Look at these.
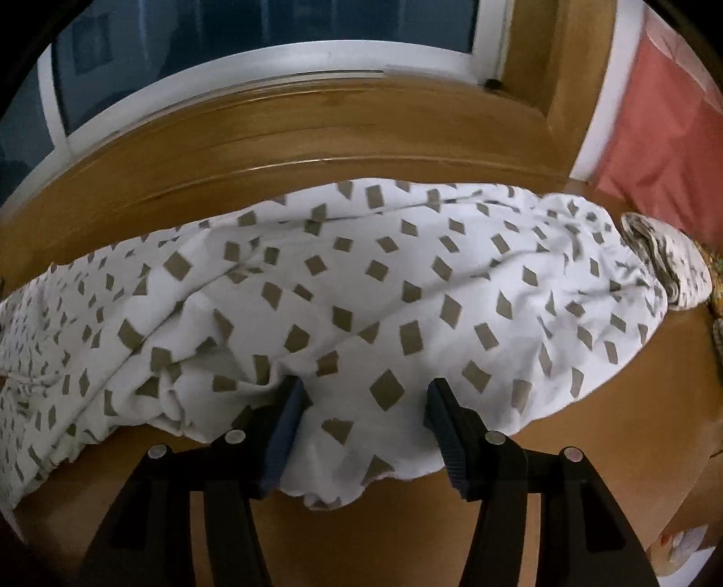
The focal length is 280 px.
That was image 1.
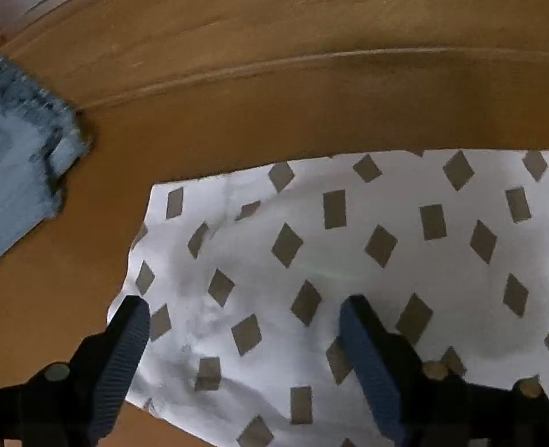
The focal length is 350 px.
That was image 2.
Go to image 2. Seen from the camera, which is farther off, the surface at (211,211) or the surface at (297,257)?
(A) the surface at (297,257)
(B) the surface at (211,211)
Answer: B
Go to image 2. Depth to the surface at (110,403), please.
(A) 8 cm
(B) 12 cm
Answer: A
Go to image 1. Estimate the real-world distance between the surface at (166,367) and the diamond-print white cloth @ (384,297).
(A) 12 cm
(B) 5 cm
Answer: A
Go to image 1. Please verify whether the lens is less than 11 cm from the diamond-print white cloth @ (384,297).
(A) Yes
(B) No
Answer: B
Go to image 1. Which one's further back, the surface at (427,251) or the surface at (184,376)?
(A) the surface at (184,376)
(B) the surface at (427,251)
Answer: B
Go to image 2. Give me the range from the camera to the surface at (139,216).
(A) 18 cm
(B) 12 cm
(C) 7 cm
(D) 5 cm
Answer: A
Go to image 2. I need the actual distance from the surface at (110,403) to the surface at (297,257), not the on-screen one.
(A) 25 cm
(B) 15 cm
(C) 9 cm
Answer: C
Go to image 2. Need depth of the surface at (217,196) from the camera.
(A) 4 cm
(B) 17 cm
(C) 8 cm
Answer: B
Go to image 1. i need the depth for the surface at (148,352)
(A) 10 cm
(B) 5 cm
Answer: A
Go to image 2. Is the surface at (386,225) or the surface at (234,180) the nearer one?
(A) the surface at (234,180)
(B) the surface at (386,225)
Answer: B
